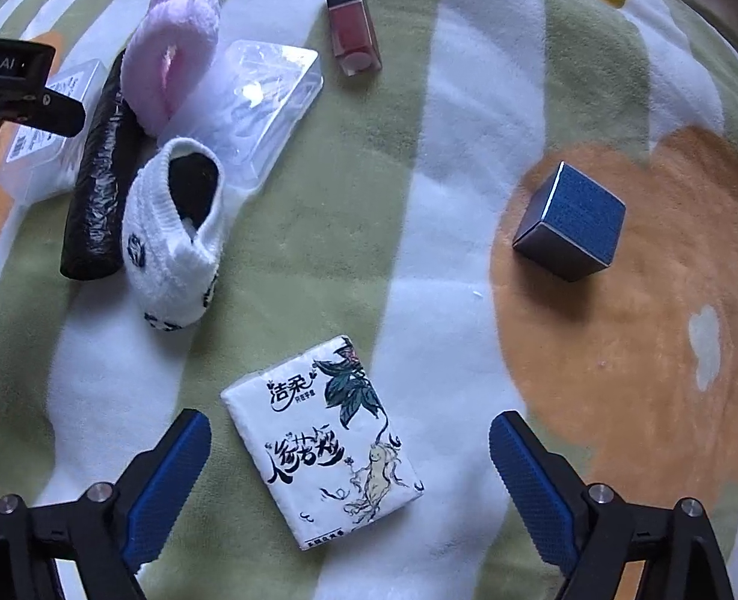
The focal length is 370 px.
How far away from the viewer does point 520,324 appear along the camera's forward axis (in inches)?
5.87

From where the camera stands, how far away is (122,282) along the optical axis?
0.455 ft

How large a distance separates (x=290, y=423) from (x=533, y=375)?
99 mm

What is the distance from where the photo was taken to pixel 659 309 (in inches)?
5.73

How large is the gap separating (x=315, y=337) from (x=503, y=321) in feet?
0.259

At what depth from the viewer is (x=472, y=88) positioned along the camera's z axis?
0.548ft

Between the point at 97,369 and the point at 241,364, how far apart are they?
71 millimetres

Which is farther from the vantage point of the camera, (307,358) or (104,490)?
(307,358)

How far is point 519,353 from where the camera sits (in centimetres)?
14.5

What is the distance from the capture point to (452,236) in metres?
0.160

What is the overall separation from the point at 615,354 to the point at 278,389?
14.6 centimetres

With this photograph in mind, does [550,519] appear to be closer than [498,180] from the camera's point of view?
Yes

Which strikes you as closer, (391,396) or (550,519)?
(550,519)

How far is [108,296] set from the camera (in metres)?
0.137

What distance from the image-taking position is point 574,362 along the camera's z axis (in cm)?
14.2

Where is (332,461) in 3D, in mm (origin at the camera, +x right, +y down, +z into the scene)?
(-11, 52, 110)

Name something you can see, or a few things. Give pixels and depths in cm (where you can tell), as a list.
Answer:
- white tissue pack (325, 442): 11.1 cm
- clear plastic case (262, 102)
- red lip gloss (352, 24): 15.5 cm
- pink cloth (172, 48): 11.4 cm
- blue cube box (570, 222): 13.2 cm
- white sock (172, 247): 11.0 cm

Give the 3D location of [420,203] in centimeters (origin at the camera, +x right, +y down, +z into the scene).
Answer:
(2.4, -4.3, 16.1)
